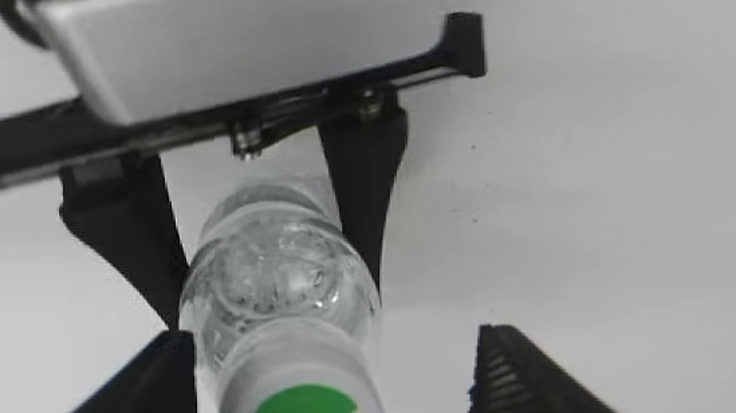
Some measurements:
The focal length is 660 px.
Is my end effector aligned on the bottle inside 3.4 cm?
Yes
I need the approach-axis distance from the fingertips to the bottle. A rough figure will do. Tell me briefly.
4 cm ahead.
